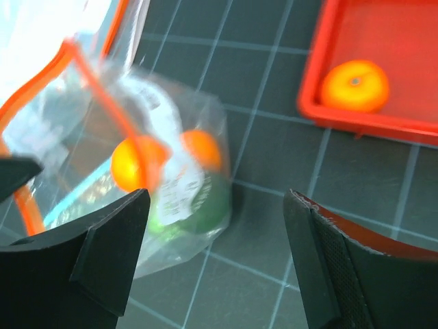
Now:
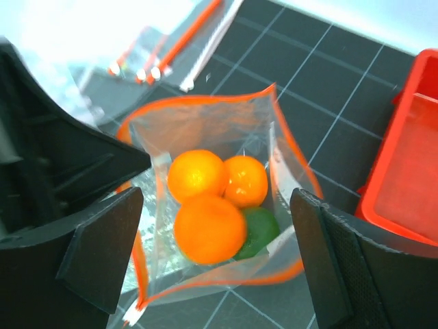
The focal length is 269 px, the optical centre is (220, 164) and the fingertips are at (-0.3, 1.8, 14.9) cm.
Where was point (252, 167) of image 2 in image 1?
[197, 140]
